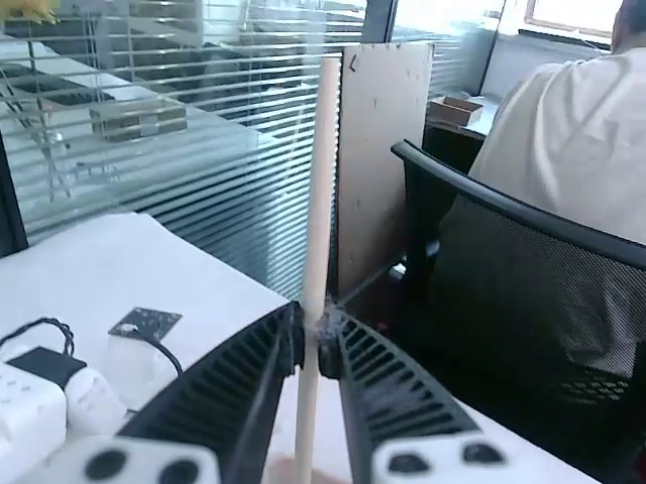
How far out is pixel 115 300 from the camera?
0.600 metres

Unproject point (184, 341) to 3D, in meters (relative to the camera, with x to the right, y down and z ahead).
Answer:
(-0.161, 0.128, 0.555)

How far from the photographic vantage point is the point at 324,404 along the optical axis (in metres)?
0.513

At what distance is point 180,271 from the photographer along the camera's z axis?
66.2 centimetres

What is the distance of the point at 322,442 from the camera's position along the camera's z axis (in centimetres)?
47.3

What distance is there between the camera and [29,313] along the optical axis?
56.5 cm

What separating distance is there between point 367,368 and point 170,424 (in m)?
0.043

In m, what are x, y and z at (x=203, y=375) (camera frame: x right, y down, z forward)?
(-0.025, 0.030, 0.099)

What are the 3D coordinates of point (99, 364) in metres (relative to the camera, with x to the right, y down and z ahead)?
(-0.242, 0.144, 0.512)

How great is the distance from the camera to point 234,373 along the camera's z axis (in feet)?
0.328

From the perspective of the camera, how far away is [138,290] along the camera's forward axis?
62.0cm

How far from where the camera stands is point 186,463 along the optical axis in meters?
0.073

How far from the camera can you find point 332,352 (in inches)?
4.69

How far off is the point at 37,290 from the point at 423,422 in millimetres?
640
